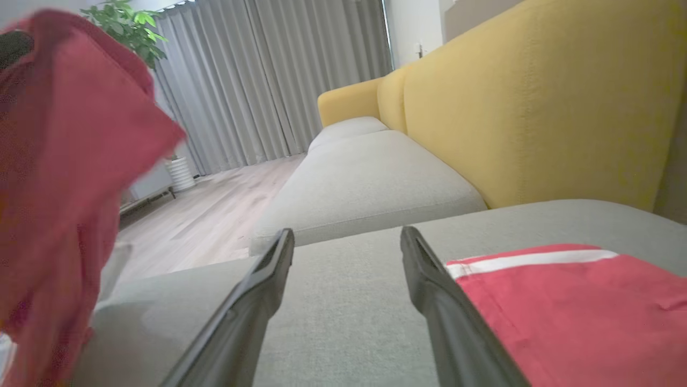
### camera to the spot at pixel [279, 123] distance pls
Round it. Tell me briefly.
The spot at pixel [279, 123] sits 354 cm from the camera.

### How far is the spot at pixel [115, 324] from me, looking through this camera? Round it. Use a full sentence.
The distance between the lens and the spot at pixel [115, 324] is 33 cm.

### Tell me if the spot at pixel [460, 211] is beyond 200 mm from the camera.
Yes

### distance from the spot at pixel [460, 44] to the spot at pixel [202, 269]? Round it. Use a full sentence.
The vector from the spot at pixel [460, 44] to the spot at pixel [202, 269] has a length of 81 cm.

